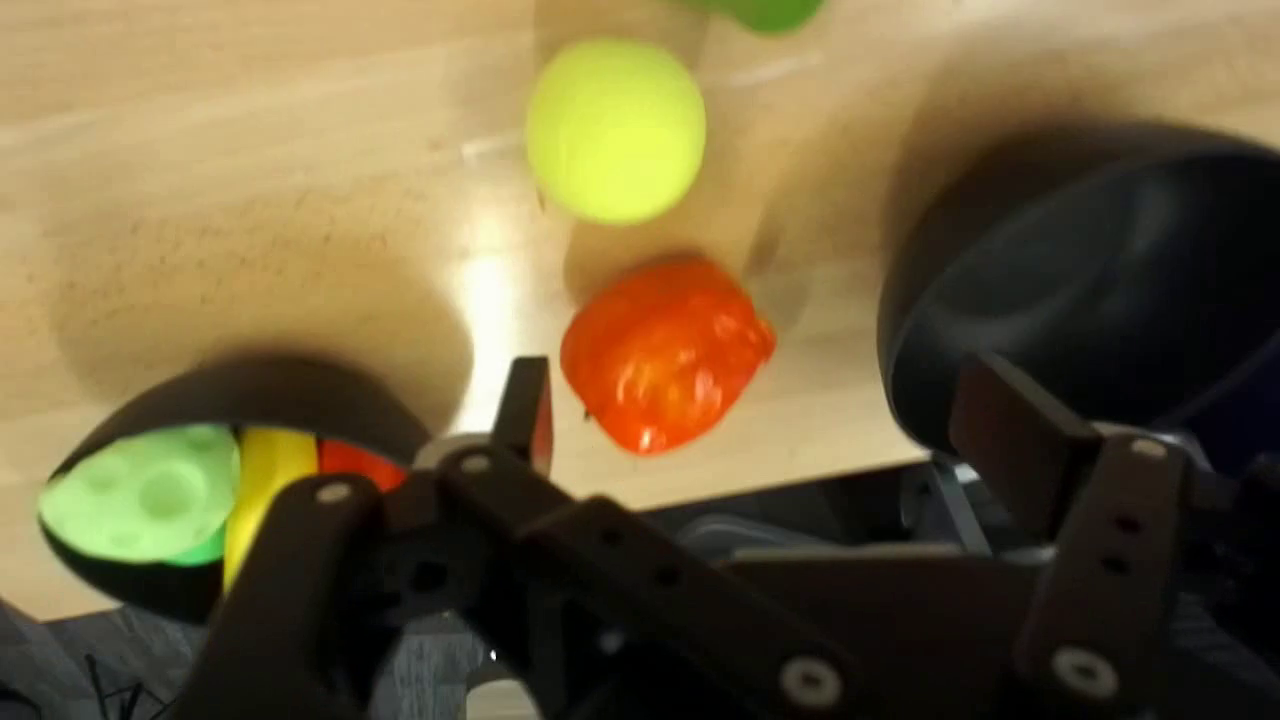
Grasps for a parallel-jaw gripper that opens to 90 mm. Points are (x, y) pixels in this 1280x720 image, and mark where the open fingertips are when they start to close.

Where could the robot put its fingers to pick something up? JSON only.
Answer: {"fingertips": [[497, 141], [733, 94]]}

